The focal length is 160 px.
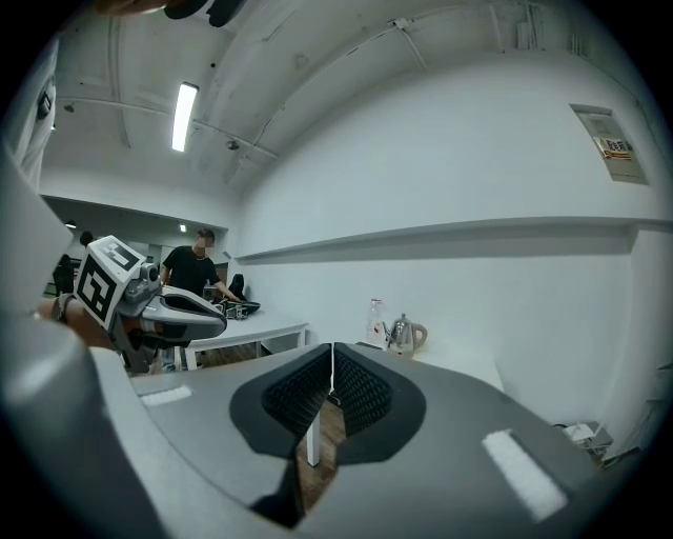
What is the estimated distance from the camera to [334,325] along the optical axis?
1.315 meters

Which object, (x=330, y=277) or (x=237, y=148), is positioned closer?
(x=330, y=277)

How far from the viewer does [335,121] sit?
54.17 inches

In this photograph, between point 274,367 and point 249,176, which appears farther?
point 249,176

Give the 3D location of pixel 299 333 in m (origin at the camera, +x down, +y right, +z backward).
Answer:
(0.638, -0.351, -1.421)

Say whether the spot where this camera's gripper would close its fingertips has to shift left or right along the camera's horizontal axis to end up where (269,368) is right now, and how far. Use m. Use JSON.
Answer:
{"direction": "left", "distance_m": 0.029}

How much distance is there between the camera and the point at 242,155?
242.8 centimetres

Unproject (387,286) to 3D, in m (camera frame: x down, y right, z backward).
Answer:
(0.139, 0.347, -1.033)

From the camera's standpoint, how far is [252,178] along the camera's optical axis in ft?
10.448

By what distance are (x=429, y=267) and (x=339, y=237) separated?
0.653 meters

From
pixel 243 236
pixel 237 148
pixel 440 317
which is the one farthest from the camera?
pixel 243 236

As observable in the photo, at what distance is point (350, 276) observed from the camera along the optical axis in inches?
49.52

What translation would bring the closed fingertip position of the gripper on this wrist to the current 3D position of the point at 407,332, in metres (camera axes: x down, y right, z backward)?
(0.300, 0.389, -0.663)

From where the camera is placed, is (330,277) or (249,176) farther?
(249,176)

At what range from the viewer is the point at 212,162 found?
258.4 centimetres

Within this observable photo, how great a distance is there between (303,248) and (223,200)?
338.5 cm

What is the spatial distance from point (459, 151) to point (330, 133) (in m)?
1.337

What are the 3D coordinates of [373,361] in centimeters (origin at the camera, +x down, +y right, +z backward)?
(5.6, 2.2, -8.3)

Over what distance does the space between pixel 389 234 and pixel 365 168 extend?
1.747ft

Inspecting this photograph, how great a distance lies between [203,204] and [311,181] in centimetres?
339.2

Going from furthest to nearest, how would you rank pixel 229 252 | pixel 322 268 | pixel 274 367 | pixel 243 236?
pixel 229 252, pixel 243 236, pixel 322 268, pixel 274 367

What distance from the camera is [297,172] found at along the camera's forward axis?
1.774 metres

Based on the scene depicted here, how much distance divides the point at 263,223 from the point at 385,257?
2.005 m

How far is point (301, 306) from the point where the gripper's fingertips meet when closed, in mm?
1660

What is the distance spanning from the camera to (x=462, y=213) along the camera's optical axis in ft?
2.043

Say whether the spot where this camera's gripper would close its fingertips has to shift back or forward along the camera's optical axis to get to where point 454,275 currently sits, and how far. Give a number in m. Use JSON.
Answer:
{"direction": "forward", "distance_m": 0.646}

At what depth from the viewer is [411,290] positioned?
36.11 inches
